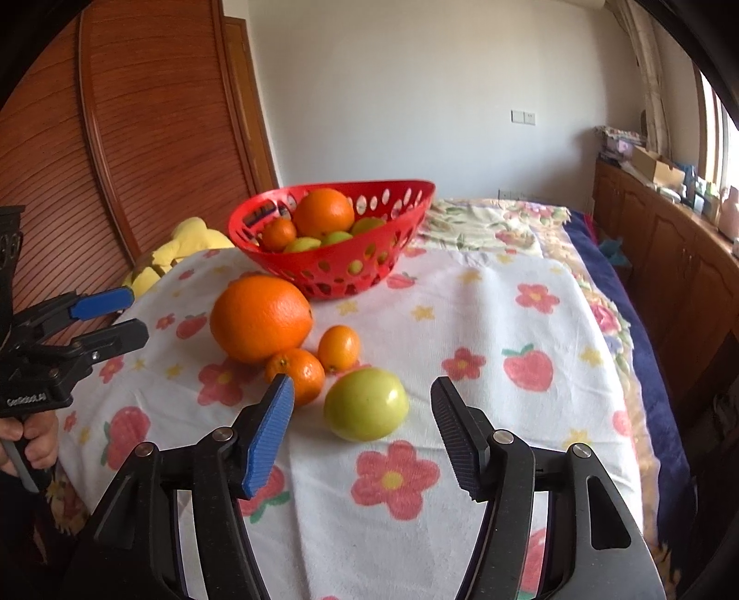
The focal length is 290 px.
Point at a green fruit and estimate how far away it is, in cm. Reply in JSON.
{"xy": [365, 405], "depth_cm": 15.9}
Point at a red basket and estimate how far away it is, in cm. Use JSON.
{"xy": [329, 272], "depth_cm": 25.1}
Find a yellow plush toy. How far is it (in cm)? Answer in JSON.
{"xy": [190, 236], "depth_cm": 67.9}
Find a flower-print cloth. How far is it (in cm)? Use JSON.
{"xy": [378, 519], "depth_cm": 13.6}
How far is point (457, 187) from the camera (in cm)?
183.6
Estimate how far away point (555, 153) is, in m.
1.396
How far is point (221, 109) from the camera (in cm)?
91.0
